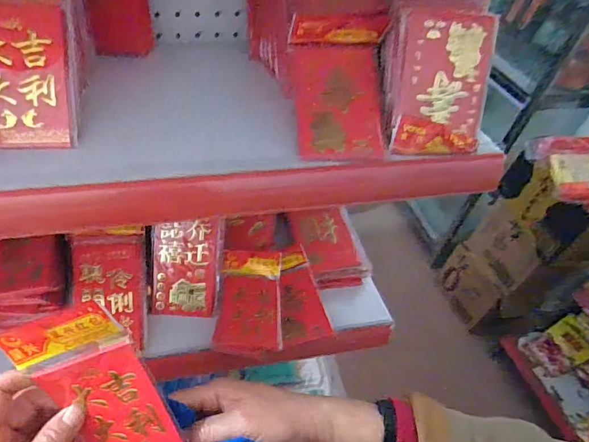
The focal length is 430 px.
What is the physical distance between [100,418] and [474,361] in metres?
1.753

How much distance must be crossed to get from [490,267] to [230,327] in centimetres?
134.9

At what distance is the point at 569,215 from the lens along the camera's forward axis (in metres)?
1.321

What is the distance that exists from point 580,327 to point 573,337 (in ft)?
0.142

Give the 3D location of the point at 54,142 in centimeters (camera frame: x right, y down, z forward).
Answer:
(-21.1, -6.9, 36.3)

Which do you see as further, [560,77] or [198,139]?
[560,77]

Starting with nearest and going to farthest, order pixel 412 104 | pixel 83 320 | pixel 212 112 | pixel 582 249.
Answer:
pixel 83 320 → pixel 412 104 → pixel 212 112 → pixel 582 249

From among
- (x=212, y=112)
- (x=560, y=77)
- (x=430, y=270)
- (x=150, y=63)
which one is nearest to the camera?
(x=150, y=63)

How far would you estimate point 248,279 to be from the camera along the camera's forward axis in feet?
1.971

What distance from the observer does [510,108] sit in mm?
1548

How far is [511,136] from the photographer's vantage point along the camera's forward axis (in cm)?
153.2

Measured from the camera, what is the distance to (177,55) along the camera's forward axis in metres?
0.573

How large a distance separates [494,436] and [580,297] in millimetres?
1354

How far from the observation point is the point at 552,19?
1.696m

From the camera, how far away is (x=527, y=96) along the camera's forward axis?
149.4 centimetres

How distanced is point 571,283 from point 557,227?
23.1 centimetres

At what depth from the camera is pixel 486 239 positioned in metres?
1.676

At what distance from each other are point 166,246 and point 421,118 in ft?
1.176

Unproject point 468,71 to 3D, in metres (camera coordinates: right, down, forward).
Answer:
(0.150, -0.129, 0.431)

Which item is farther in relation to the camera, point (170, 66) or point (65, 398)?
point (170, 66)

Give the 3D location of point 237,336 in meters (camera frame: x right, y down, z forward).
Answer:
(-0.079, 0.156, 0.567)

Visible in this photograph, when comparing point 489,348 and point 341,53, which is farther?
point 489,348

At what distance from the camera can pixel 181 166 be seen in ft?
2.104
